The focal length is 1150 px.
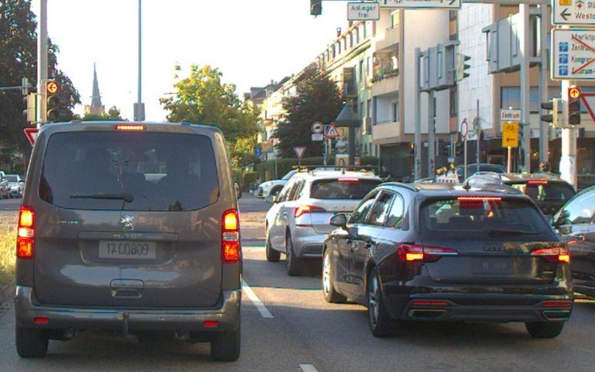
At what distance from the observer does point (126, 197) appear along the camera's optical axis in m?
8.79

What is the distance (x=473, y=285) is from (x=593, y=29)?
17741 mm

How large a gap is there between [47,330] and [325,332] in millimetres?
3158

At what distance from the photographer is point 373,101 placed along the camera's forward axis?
7843cm

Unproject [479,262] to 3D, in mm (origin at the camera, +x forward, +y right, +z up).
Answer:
(10432, 1597, -646)

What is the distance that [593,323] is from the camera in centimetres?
1255

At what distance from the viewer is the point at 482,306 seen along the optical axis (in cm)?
1034

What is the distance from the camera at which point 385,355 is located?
10000 mm

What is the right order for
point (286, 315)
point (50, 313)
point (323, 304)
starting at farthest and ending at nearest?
point (323, 304) → point (286, 315) → point (50, 313)

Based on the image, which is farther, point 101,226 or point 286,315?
point 286,315

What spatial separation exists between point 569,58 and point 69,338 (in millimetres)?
19735

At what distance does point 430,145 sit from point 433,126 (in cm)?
1441

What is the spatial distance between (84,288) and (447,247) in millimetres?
3381

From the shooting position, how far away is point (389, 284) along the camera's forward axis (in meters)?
10.8

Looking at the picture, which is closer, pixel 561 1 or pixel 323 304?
pixel 323 304

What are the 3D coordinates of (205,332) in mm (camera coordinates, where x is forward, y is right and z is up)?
(9428, -755, -1147)

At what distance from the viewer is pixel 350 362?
945 centimetres

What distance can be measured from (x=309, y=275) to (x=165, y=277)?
871 cm

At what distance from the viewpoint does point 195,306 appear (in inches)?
349

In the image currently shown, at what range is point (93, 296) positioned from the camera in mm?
8795

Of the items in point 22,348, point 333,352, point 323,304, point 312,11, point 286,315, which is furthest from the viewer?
point 312,11

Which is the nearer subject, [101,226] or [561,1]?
[101,226]

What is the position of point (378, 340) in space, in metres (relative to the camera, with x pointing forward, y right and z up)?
(10.90, 0.75, -1.37)
